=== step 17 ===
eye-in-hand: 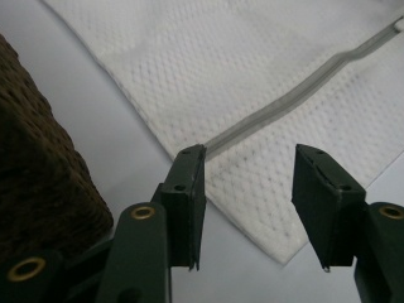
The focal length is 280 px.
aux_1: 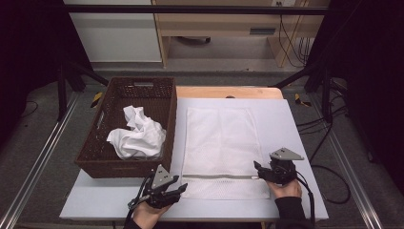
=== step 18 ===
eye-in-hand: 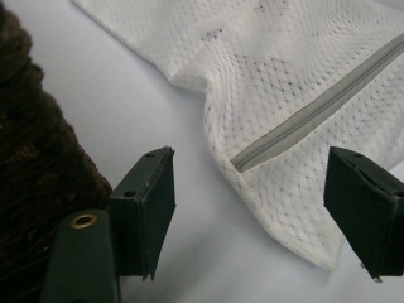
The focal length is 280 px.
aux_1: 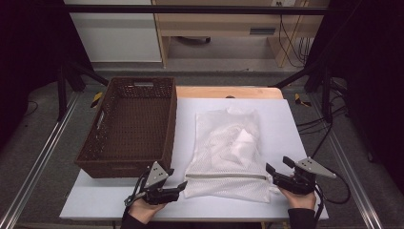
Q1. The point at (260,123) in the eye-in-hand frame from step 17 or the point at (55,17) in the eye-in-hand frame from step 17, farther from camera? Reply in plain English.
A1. That's the point at (55,17) in the eye-in-hand frame from step 17.

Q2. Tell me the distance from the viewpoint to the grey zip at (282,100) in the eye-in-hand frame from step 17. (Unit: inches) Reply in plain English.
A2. About 7.4 inches.

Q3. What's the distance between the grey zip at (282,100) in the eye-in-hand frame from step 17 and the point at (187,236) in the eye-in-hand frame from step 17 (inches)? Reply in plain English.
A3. Just about 5.6 inches.

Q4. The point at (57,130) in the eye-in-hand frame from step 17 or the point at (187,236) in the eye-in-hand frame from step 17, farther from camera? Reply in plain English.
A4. It would be the point at (57,130) in the eye-in-hand frame from step 17.

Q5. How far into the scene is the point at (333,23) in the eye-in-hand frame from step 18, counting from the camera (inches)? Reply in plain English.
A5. It's roughly 9.7 inches from the lens.

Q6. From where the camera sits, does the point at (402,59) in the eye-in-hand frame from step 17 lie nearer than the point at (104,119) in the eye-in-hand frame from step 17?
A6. no

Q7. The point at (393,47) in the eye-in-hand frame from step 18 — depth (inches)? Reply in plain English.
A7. It's about 8.8 inches away.

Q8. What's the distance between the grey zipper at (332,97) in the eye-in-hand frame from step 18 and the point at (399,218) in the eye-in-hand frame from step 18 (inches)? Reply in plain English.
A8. Just about 6.1 inches.

